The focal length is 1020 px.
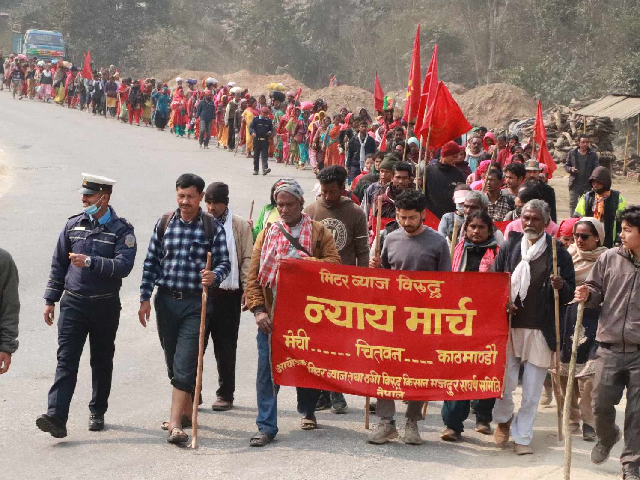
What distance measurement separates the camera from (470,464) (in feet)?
22.2

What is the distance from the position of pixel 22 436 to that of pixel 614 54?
40.7m

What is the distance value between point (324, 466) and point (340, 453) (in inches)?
11.7

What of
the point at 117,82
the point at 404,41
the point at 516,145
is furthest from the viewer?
the point at 404,41

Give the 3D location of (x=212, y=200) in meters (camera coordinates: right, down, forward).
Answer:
(-0.78, -0.29, 7.39)

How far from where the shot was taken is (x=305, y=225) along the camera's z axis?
7020 millimetres

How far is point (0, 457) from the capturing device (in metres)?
6.38

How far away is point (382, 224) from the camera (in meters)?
9.71

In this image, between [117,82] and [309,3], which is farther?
[309,3]

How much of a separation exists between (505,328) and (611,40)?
39.7m

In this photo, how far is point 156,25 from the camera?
57.5 metres

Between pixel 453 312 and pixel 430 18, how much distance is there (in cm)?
4820

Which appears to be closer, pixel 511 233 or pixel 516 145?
pixel 511 233

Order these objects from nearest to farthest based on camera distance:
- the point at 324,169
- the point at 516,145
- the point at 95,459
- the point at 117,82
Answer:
the point at 95,459 → the point at 324,169 → the point at 516,145 → the point at 117,82

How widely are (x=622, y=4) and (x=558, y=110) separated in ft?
55.5

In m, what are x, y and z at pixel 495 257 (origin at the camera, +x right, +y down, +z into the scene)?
(1.23, 0.12, 7.20)

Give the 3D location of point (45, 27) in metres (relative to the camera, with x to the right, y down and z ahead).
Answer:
(-16.27, -12.57, 59.93)

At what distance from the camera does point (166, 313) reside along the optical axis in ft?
22.9

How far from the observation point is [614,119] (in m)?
31.4

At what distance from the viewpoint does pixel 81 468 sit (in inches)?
247

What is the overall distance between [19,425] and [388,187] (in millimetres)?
4142

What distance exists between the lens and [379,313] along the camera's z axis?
7066 millimetres

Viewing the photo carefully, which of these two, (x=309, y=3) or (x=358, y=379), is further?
(x=309, y=3)
